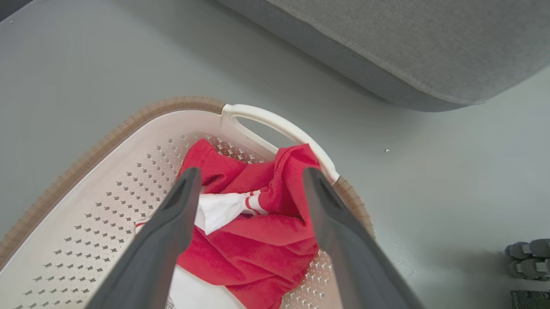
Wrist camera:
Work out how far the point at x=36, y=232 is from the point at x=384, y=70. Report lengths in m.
0.427 m

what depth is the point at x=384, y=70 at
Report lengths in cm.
34.6 cm

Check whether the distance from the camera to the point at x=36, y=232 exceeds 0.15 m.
yes

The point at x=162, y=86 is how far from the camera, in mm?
448 mm

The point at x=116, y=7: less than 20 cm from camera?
no

